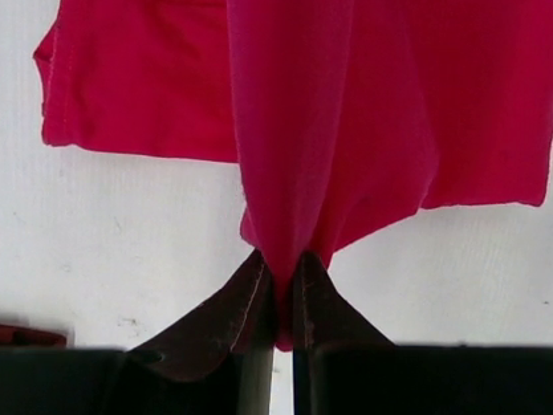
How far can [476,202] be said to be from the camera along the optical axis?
24.6cm

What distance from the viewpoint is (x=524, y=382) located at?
3.2 centimetres

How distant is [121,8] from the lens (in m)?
0.24

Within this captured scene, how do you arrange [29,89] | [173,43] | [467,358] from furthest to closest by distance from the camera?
[29,89], [173,43], [467,358]

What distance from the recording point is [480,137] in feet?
0.78

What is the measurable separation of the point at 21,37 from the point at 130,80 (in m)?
0.06

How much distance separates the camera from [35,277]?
0.30 meters

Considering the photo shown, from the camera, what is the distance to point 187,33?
244 mm

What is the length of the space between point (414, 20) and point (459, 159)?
67 mm

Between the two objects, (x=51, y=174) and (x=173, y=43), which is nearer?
(x=173, y=43)

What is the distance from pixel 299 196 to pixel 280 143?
15 millimetres

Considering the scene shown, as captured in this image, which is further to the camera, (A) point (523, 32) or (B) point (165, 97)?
(B) point (165, 97)

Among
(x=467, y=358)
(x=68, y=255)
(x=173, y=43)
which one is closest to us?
(x=467, y=358)

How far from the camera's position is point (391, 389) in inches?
1.37

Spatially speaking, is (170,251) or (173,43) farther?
(170,251)

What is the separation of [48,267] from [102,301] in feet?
0.12

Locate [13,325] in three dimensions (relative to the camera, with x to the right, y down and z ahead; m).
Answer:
(-0.154, 0.070, 0.313)

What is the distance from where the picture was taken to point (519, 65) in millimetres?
225

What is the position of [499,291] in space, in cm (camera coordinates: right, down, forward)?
(11.7, 4.4, 26.5)

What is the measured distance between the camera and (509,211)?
25.1cm

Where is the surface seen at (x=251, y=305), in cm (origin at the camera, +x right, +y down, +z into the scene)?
(-0.5, 1.9, 10.2)

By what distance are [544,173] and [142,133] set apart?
0.20 meters

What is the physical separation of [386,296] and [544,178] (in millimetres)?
99
